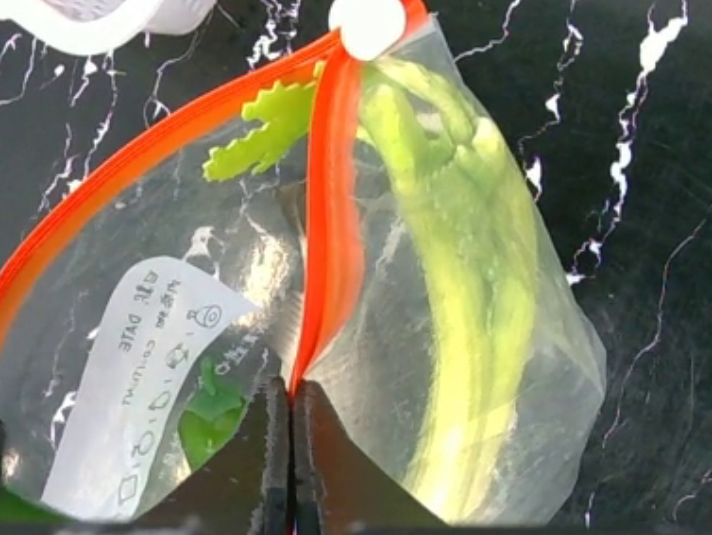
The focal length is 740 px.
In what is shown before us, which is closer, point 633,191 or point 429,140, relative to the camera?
point 429,140

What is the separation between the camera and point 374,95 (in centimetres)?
17.3

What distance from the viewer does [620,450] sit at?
0.35m

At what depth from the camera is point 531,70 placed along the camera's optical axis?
37.1cm

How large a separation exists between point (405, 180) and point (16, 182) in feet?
1.10

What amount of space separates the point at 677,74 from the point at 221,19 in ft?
0.76

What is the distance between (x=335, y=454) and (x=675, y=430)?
295 millimetres

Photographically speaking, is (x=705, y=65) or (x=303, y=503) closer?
(x=303, y=503)

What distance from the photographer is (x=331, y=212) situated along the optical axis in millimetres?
147

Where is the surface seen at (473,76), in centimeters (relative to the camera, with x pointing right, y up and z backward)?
(5.7, 9.5, -37.7)

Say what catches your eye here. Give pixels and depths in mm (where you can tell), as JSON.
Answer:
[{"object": "white label", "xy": [142, 363]}, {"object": "pale green leek", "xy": [463, 269]}, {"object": "red-orange zipper", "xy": [333, 212], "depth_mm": 147}, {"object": "white slider", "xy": [365, 17], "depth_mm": 171}]

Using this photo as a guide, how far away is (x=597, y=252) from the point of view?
1.182 ft

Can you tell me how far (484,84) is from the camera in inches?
14.78

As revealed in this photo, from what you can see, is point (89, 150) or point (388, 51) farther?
point (89, 150)

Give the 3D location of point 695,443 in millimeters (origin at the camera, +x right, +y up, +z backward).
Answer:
(156, -81, -347)

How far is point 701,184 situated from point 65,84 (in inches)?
13.56

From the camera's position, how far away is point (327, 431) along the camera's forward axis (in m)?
0.11

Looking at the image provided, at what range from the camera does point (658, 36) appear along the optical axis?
1.179 feet
